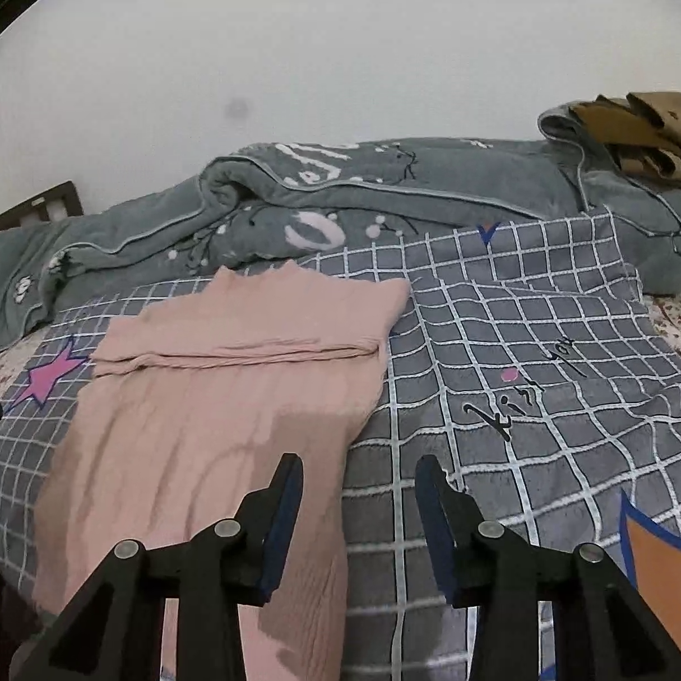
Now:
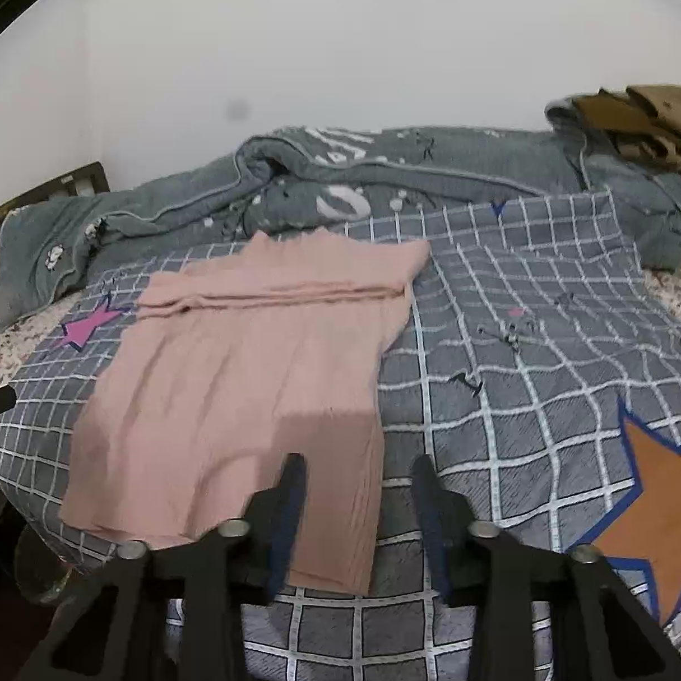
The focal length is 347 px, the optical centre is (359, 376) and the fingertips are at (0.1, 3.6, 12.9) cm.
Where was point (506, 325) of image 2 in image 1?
[497, 399]
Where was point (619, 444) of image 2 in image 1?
[617, 551]
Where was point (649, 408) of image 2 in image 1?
[656, 499]
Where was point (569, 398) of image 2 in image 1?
[567, 504]
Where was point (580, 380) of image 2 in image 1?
[581, 479]
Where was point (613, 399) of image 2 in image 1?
[617, 501]
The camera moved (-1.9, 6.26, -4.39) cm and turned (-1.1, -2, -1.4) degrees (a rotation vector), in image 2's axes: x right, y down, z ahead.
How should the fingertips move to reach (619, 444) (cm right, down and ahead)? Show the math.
Same point in image 1: (617, 551)
Lens distortion: too large to triangulate
Depth by eye ~ 19.0 cm
Right of the camera ~ 18.2 cm
Down from the camera ~ 4.8 cm
Offset = (right, down, depth) - fingertips = (18.2, 4.8, 19.0) - (0.1, 3.6, 12.9) = (18.1, 1.2, 6.1) cm
Would the fingertips close on that exact spot? no
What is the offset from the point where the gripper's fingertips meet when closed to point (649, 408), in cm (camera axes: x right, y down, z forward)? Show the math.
Same point in image 1: (656, 499)
Lens distortion: too large to triangulate
Depth by eye ~ 20.2 cm
Right of the camera ~ 22.9 cm
Down from the camera ~ 2.6 cm
Offset = (right, down, depth) - fingertips = (22.9, 2.6, 20.2) - (0.1, 3.6, 12.9) = (22.8, -1.0, 7.3) cm
Would the fingertips close on that exact spot? no
